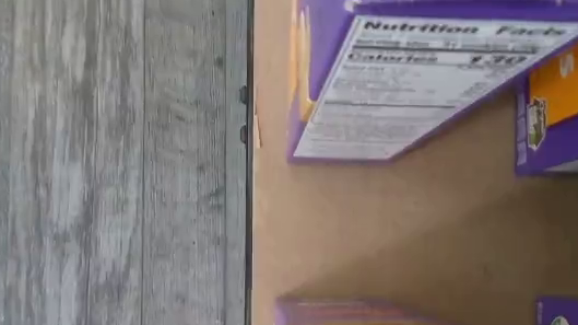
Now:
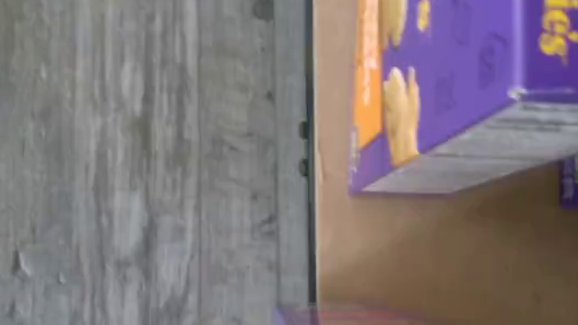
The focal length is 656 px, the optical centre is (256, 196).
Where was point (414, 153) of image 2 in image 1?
[309, 102]
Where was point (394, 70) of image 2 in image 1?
[301, 15]
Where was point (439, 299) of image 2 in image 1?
[381, 274]
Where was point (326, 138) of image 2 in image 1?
[264, 102]
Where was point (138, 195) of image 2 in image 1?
[78, 165]
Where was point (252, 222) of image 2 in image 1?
[199, 195]
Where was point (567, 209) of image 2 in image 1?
[521, 176]
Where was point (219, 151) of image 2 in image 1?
[164, 120]
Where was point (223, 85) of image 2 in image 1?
[169, 51]
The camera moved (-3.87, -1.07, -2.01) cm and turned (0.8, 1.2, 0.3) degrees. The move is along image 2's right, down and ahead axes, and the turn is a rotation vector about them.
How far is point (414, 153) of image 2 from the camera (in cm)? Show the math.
Match in image 1: (309, 102)
Lens distortion: small
Corrected for the turn = (309, 102) rotated by (-0.8, -1.2, -0.3) degrees = (295, 111)
Disparity in x = 295 - 414 = -119 px
Pixels from centre = 295 - 256 = 39 px
Depth = (focal length · move right - pixels from centre · move ahead) / disparity = (656 · (-3.87) - 39 · (-2.01)) / (-119) = (-2538.72 - (-78.39)) / (-119) = -2460.33 / (-119) = 20.7 cm
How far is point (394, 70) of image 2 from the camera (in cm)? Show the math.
Match in image 1: (301, 15)
Lens distortion: small
Corrected for the turn = (301, 15) rotated by (-0.8, -1.2, -0.3) degrees = (286, 25)
Disparity in x = 286 - 394 = -108 px
Pixels from centre = 286 - 256 = 30 px
Depth = (focal length · move right - pixels from centre · move ahead) / disparity = (656 · (-3.87) - 30 · (-2.01)) / (-108) = (-2538.72 - (-60.3)) / (-108) = -2478.42 / (-108) = 22.9 cm
